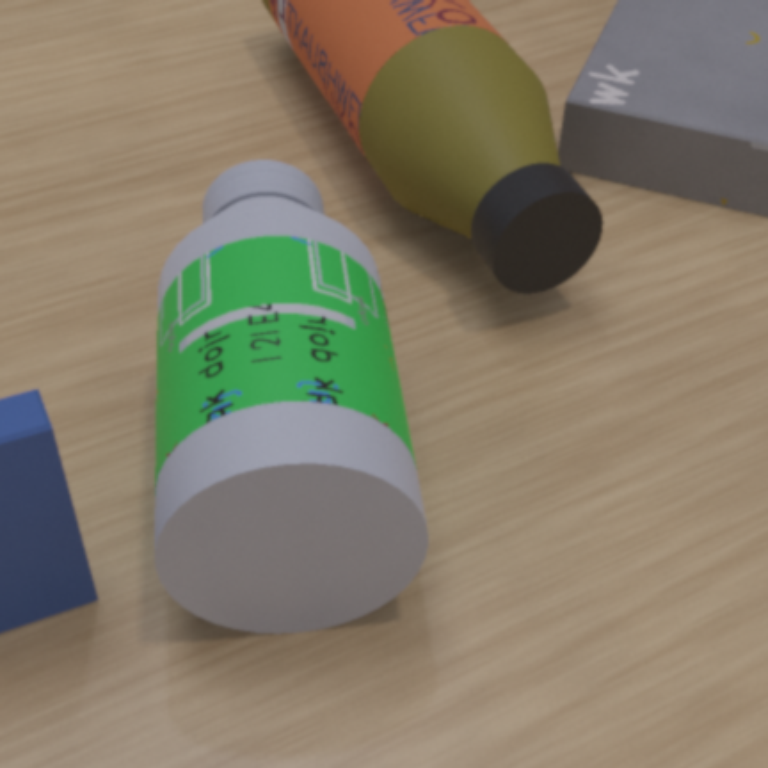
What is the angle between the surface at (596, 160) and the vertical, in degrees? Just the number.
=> 0
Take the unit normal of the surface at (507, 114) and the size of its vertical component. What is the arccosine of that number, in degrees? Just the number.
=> 21
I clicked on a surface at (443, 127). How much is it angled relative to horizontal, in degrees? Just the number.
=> 46
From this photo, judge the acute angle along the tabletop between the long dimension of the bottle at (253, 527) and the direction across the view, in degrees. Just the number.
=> 83
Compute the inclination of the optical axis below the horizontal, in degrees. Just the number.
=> 44
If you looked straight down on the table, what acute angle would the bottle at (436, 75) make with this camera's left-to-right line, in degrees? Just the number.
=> 68
